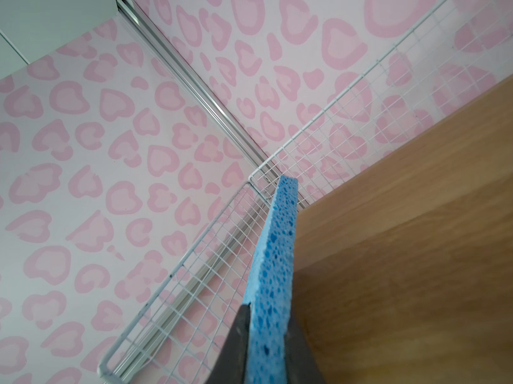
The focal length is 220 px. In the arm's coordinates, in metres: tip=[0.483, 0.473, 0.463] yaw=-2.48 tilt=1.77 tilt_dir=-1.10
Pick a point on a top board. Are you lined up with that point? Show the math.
Top board: pixel (425, 232)
Spot straight below the gripper: (312, 366)
Gap right in the image ~ 0.079 m
Gap up in the image ~ 0.018 m
Image right, in the arm's axes = (cos(yaw), sin(yaw)) = (cos(-2.48), sin(-2.48)) = (-0.789, -0.614)
Image up, in the arm's axes = (-sin(yaw), cos(yaw)) = (0.614, -0.789)
Move = gap right * image right + gap up * image up = 0.079 * (-0.789, -0.614) + 0.018 * (0.614, -0.789) = (-0.051, -0.063) m
New position = tip + move = (0.483, 0.473) + (-0.051, -0.063) = (0.432, 0.410) m
Distance to move = sqrt((-0.051)**2 + (-0.063)**2) = 0.081 m
Lined up (within 0.02 m)? 0.081 >= 0.02, so no
